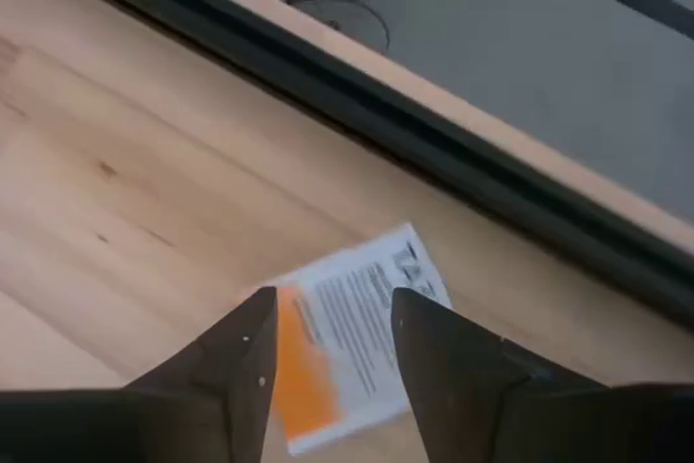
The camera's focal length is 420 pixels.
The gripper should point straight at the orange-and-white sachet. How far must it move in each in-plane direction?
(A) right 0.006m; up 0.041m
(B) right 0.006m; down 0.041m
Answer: (B) right 0.006m; down 0.041m
